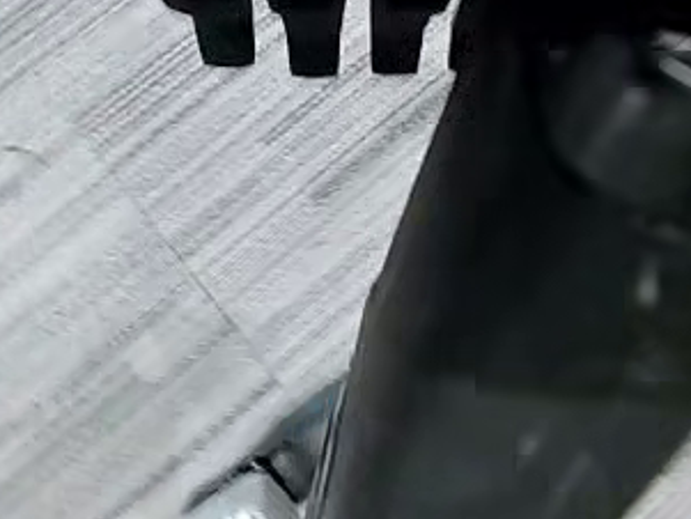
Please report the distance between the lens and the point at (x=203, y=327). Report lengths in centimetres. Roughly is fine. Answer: The point at (x=203, y=327) sits about 60 centimetres away.
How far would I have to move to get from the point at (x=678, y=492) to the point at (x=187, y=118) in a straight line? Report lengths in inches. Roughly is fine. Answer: Straight line: 20 inches.
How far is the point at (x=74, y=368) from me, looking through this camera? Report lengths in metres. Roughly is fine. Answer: I'd estimate 0.60 metres.
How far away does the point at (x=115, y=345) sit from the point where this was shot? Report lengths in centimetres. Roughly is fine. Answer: Roughly 60 centimetres.
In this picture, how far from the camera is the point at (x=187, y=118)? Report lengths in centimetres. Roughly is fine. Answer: It's roughly 62 centimetres from the lens.
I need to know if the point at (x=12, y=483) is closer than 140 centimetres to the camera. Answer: Yes.
